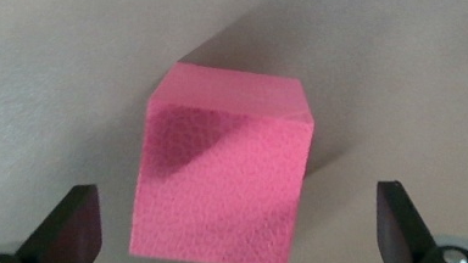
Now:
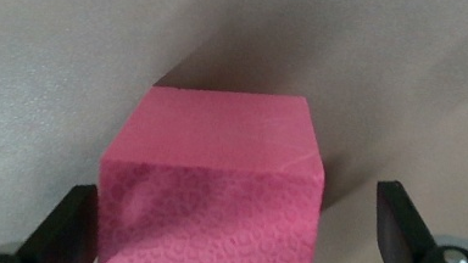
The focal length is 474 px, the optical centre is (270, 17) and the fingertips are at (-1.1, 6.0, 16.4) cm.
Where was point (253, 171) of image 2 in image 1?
[261, 117]
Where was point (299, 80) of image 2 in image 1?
[295, 67]
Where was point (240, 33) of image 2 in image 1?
[250, 25]
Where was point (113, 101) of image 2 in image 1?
[141, 78]
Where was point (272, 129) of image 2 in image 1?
[274, 95]
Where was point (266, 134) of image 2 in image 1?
[269, 97]
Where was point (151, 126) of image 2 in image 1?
[182, 84]
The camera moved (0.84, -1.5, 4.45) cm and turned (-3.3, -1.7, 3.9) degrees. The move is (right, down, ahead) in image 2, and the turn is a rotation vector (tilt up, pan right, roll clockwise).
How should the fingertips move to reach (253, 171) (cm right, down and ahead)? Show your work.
Match in image 1: (261, 117)
Lens distortion: small
Corrected for the turn = (261, 117) rotated by (3.3, 1.7, -3.9) degrees = (281, 89)
Parallax in y = 89 - 171 = -82 px
Pixels from centre = 89 - 17 = 72 px
Depth = (focal length · move down - pixels from centre · move ahead) / parallax = (474 · (-1.5) - 72 · 4.45) / (-82) = (-711 - 320.4) / (-82) = -1031.4 / (-82) = 12.6 cm
Right of the camera = (x - centre x) · depth / focal length = (253 - 270) · 12.6 / 474 = -0.5 cm
Down from the camera = (y - centre y) · depth / focal length = (171 - 17) · 12.6 / 474 = 4.1 cm
Offset = (right, down, depth) - fingertips = (-0.5, 4.1, 12.6) - (-1.1, 6.0, 16.4) = (0.6, -1.9, -3.8) cm
Between the fingers? no
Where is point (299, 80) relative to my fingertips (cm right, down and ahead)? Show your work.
Match in image 1: (295, 67)
Lens distortion: small
Corrected for the turn = (295, 67) rotated by (3.3, 1.7, -3.9) degrees = (311, 37)
Parallax in y = 37 - 80 = -43 px
Pixels from centre = 37 - 17 = 20 px
Depth = (focal length · move down - pixels from centre · move ahead) / parallax = (474 · (-1.5) - 20 · 4.45) / (-43) = (-711 - 89) / (-43) = -800 / (-43) = 18.6 cm
Right of the camera = (x - centre x) · depth / focal length = (299 - 270) · 18.6 / 474 = 1.1 cm
Down from the camera = (y - centre y) · depth / focal length = (80 - 17) · 18.6 / 474 = 2.5 cm
Offset = (right, down, depth) - fingertips = (1.1, 2.5, 18.6) - (-1.1, 6.0, 16.4) = (2.2, -3.5, 2.2) cm
Between the fingers? no
